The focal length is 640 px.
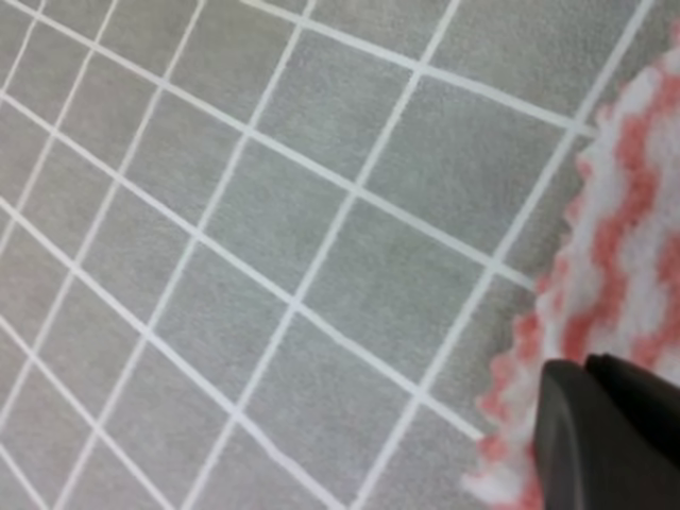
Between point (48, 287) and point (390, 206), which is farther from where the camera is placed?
point (48, 287)

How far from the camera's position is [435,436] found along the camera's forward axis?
0.17 metres

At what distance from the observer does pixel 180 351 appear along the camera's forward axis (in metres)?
0.23

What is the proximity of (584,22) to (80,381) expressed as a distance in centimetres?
20.8

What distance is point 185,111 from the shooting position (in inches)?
9.31

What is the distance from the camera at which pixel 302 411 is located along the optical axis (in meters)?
0.20

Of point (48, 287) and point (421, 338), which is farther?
point (48, 287)

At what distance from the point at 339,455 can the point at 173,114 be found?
0.448 ft

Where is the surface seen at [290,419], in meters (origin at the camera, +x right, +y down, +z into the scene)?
(-0.012, 0.045, 0.199)

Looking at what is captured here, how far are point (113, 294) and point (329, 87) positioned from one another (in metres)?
0.11

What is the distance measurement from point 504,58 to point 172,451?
0.16 m

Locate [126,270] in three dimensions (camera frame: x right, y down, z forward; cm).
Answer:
(-7.5, -0.1, 24.2)

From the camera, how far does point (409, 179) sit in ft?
0.63

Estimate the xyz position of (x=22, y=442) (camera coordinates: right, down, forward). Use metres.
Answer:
(-0.120, 0.067, 0.257)

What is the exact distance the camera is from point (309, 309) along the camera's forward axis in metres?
0.20

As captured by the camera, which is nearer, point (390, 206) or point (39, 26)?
point (390, 206)

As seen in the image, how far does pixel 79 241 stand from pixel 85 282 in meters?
0.02

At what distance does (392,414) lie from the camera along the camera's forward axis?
17.8 centimetres

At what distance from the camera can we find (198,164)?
9.07 inches

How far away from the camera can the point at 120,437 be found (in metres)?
0.23
